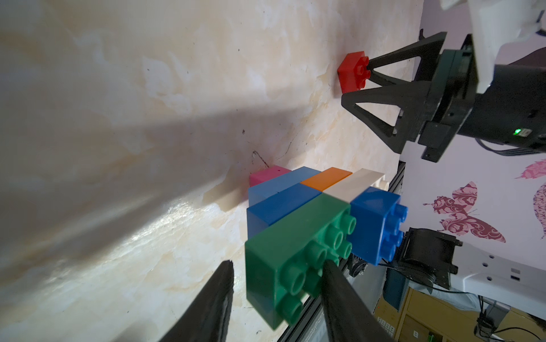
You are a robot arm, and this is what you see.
the 3d offset from hand to the raised green brick seen at [295, 255] in hand frame
In centimetres, please.
It needs 0.8 centimeters to the right, 2.3 centimeters up and 0.9 centimeters back.
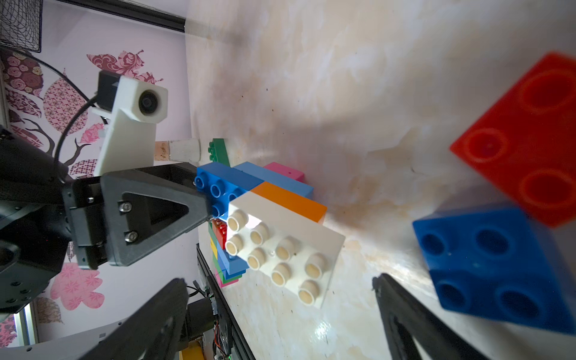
the 3d offset from hand to the white brick seen at [280, 249] in hand frame
In centimetres, please.
It needs 0.1 centimeters to the left, 1.0 centimeters up and 1.3 centimeters forward.
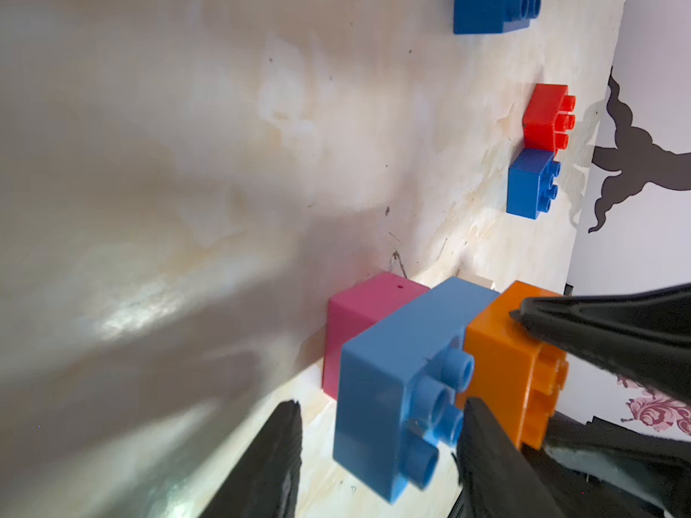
the 3d offset from hand to the light-blue oblong plastic brick seen at [388, 383] in hand frame
In centimetres, please.
It needs 0.3 centimeters to the right, 1.8 centimeters up and 0.4 centimeters back.
